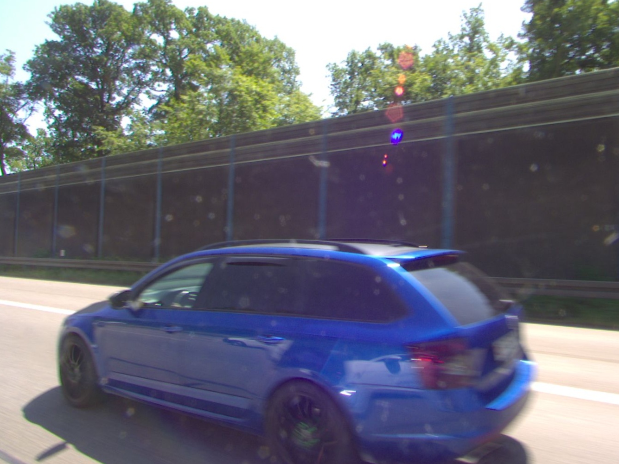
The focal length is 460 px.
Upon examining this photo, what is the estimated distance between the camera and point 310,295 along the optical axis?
9.64 ft

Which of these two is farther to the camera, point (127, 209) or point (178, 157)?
point (127, 209)

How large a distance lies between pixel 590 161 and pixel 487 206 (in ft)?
7.90

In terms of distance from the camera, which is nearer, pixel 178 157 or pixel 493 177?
pixel 493 177

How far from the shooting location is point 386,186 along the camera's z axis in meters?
12.3

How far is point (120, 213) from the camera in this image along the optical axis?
20.3 meters

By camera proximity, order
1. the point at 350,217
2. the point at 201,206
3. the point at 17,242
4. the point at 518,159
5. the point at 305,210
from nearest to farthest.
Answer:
1. the point at 518,159
2. the point at 350,217
3. the point at 305,210
4. the point at 201,206
5. the point at 17,242

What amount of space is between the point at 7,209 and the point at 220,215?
667 inches

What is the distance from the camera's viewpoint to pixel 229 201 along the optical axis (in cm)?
1631

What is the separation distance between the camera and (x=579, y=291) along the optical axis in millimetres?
8003

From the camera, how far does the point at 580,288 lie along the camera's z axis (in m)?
8.03

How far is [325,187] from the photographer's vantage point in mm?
13819

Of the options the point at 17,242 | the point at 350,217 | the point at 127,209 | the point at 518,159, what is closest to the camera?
the point at 518,159

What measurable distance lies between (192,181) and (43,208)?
11343 mm

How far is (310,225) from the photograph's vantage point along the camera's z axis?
13985 mm

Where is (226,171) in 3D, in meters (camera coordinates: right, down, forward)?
(-2.87, -2.05, 16.43)

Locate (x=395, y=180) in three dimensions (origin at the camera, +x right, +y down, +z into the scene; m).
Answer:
(2.34, -1.35, 12.18)

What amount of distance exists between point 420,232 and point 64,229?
18.5m

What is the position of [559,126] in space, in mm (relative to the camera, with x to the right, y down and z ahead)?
(5627, -2288, 9681)

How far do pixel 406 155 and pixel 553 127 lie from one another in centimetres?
369

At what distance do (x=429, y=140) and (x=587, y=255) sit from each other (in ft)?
15.4

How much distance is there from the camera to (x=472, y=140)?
35.9 feet
